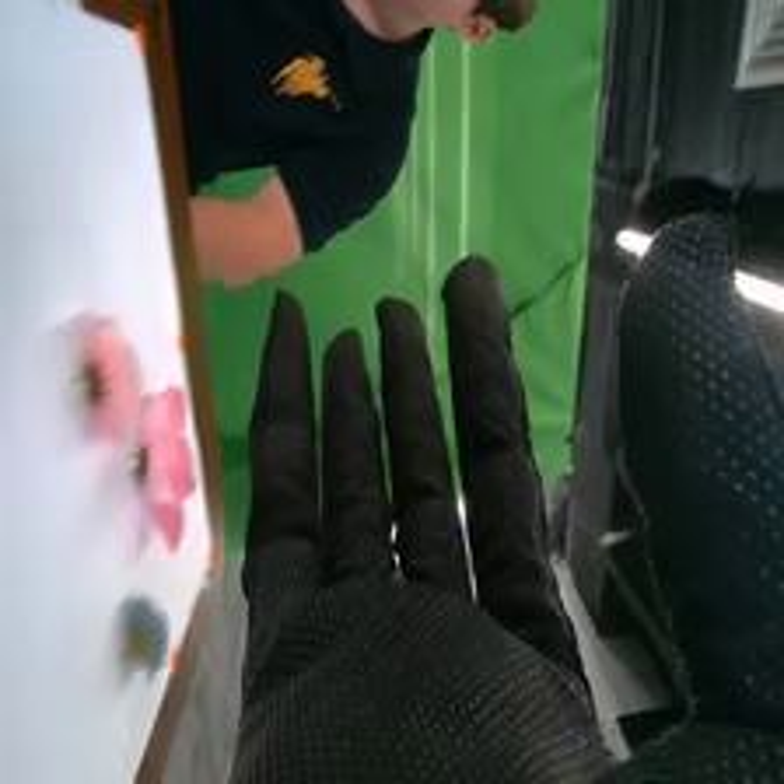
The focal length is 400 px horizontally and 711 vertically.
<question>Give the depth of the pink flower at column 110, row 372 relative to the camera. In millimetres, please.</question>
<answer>243</answer>
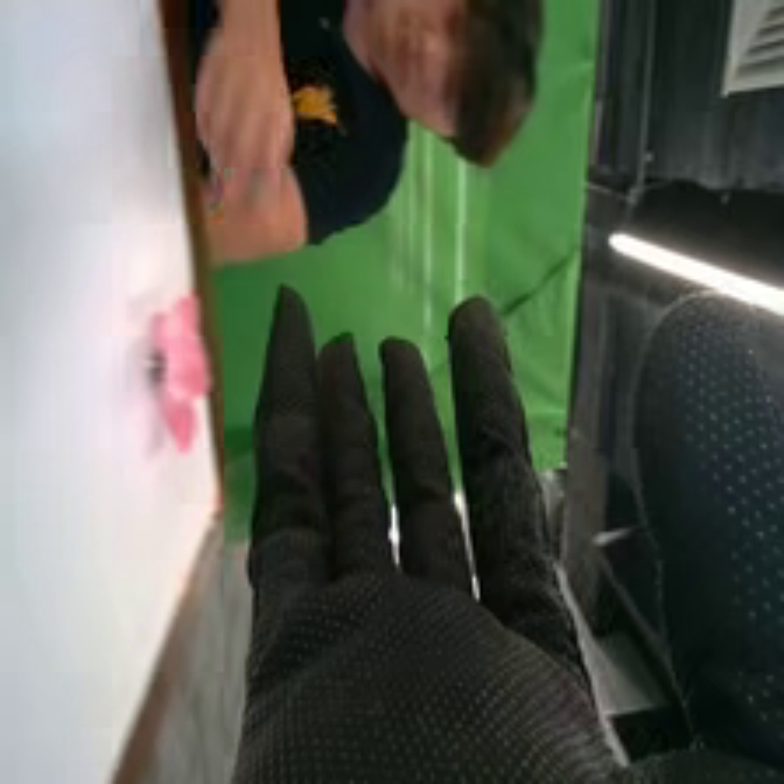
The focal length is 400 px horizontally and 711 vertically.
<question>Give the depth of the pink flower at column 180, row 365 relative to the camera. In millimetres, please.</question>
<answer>323</answer>
